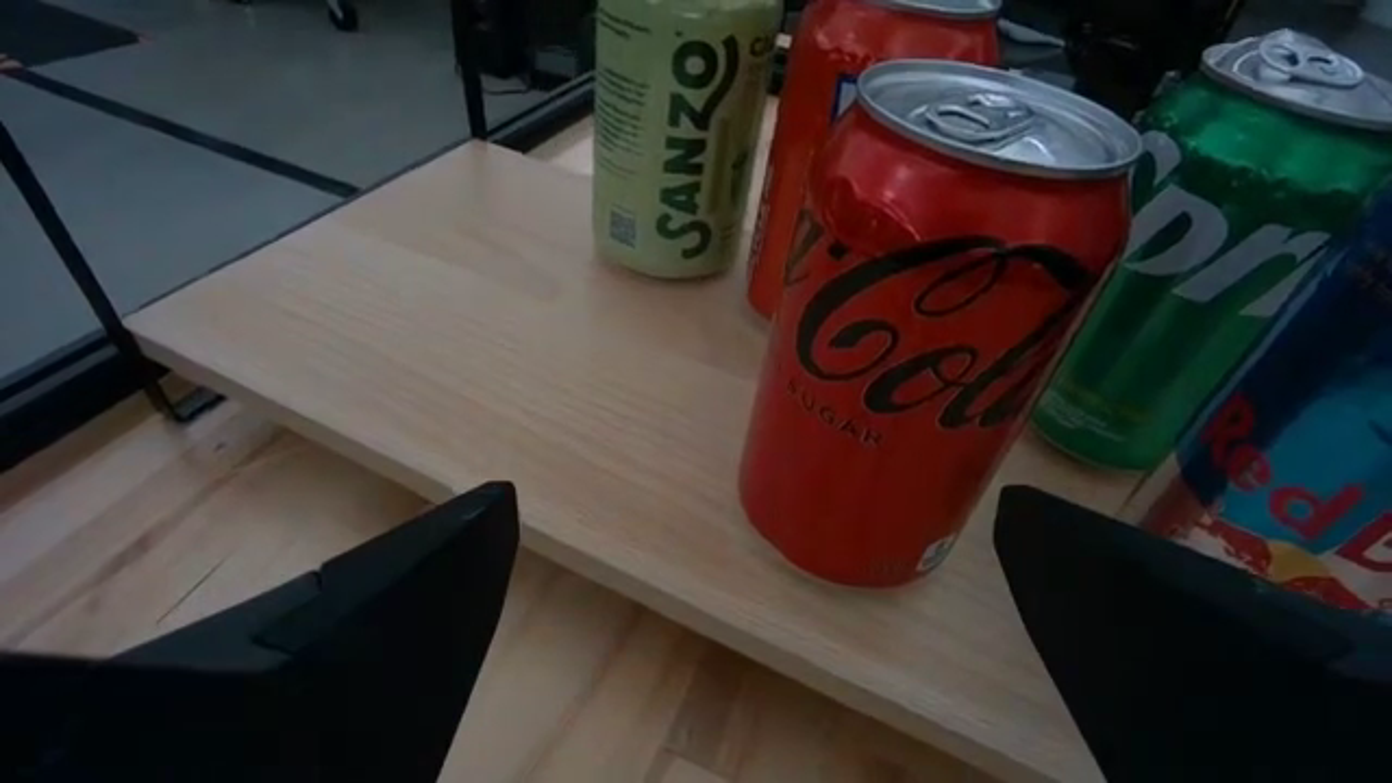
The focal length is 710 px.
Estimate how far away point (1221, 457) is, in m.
0.140
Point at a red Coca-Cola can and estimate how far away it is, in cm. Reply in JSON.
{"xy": [936, 327], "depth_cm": 13.3}
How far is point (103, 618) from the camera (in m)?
0.209
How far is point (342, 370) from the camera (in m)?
0.240
